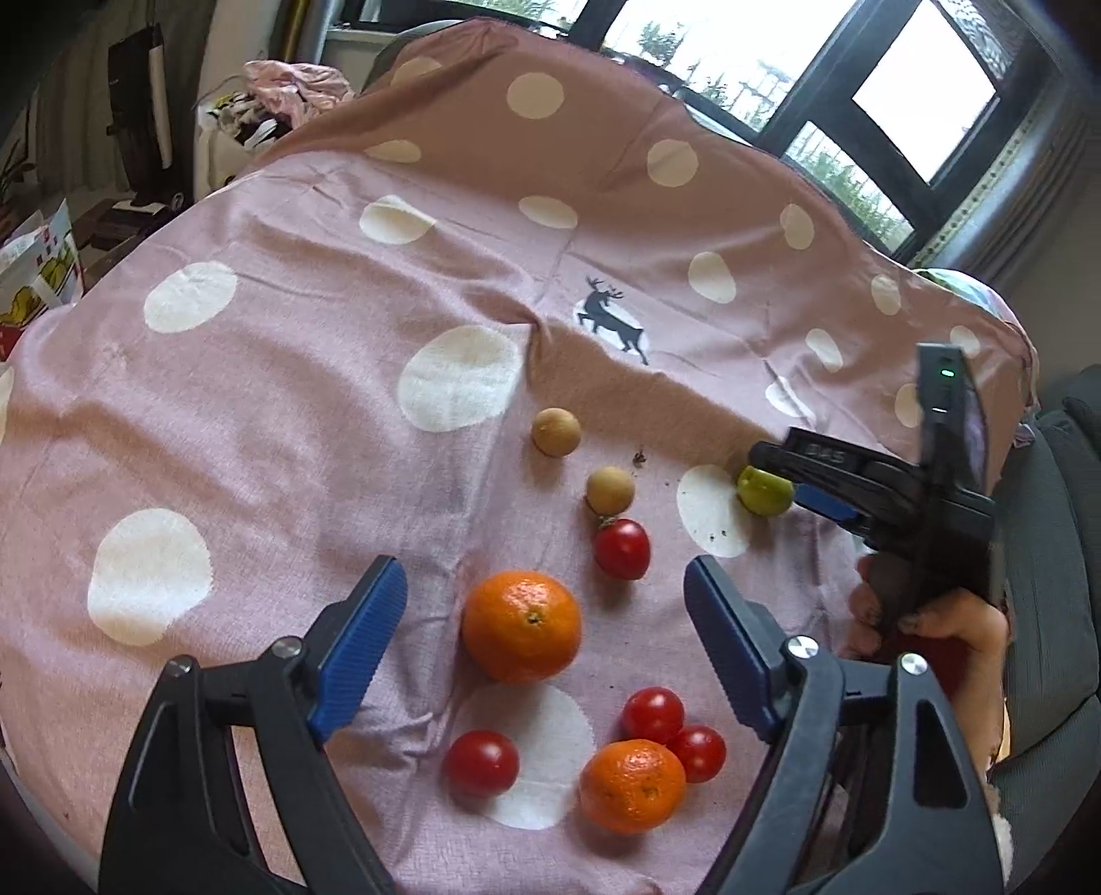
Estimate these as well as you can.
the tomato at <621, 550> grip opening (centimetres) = 2.8
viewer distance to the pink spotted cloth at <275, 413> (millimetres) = 174
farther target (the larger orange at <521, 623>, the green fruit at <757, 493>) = green fruit
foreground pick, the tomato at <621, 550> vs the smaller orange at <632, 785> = smaller orange
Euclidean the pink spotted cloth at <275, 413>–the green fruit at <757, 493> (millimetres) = 292
